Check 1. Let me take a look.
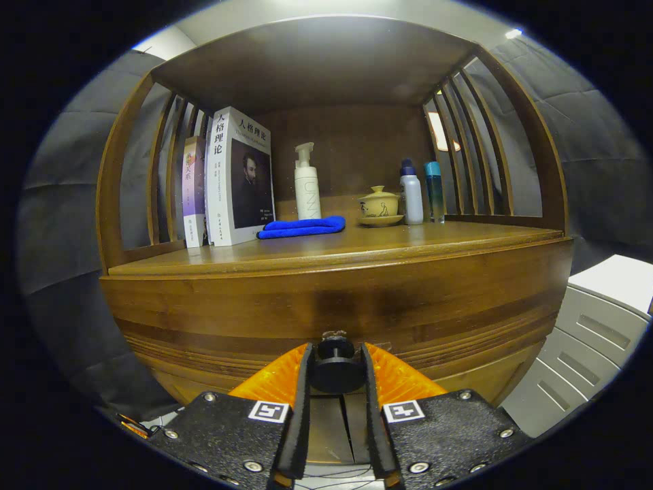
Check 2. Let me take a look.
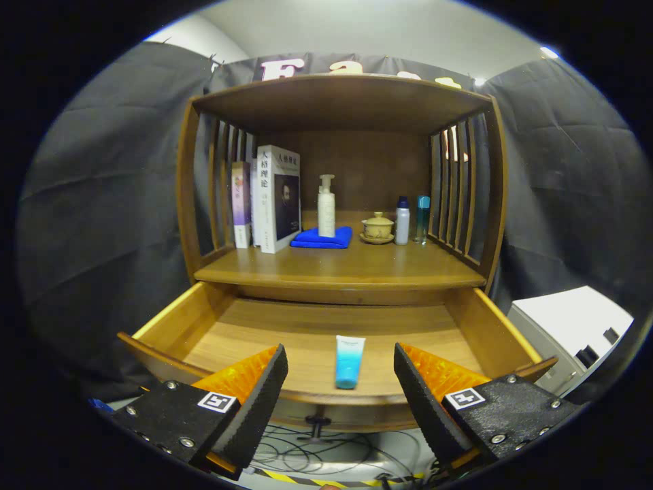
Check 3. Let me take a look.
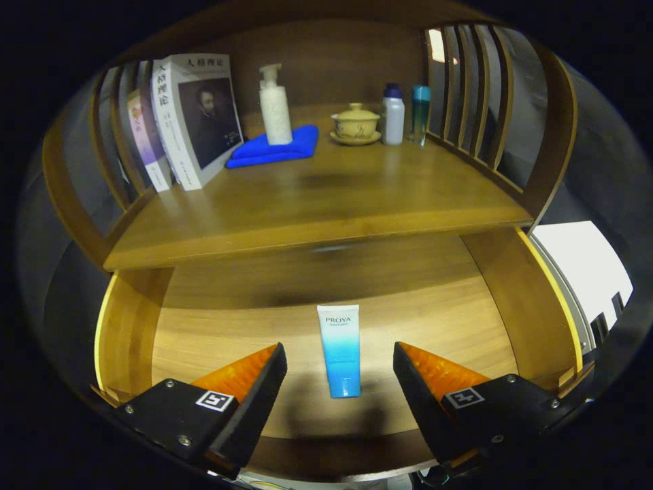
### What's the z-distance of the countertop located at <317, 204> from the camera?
I'd say 8.4 inches.

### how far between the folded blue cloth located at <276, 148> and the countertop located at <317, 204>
The distance is about 6.4 inches.

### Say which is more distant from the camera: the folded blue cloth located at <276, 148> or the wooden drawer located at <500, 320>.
The folded blue cloth is further away.

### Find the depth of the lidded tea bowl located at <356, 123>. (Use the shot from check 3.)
11.4 inches, roughly.

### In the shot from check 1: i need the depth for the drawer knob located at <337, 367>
4.4 inches from the camera.

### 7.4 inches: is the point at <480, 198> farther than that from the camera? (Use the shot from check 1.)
yes

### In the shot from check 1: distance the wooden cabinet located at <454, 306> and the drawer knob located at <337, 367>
About 3.9 inches.

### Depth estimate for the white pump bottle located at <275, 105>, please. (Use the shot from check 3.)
It's 10.9 inches away.

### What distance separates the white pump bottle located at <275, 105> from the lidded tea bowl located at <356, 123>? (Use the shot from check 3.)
5.2 inches

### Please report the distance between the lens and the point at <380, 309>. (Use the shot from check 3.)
Somewhere near 9.8 inches.

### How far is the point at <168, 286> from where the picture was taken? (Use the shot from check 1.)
About 6.0 inches.

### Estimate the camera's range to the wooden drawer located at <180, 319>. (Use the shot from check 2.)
Roughly 11.0 inches from the viewpoint.

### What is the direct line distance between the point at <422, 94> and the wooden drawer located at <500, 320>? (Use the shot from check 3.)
It comes to 16.4 inches.

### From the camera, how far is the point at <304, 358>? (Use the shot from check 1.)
Approximately 4.6 inches.

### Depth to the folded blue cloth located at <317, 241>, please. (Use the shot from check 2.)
Estimated at 20.6 inches.

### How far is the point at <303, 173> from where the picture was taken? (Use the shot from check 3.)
Approximately 10.6 inches.

